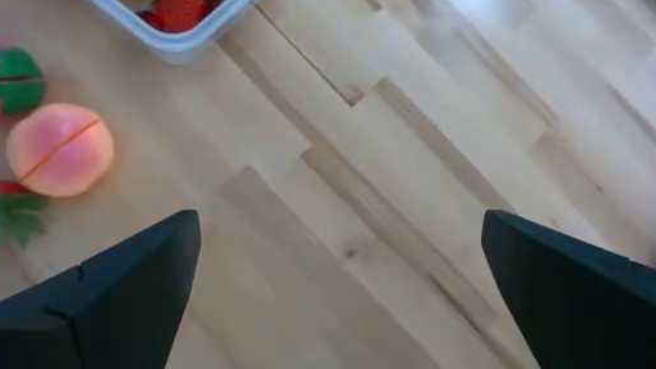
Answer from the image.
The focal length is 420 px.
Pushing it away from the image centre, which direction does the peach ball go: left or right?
left
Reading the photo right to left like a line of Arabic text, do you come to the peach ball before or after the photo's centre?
after
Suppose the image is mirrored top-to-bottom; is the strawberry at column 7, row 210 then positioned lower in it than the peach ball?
no
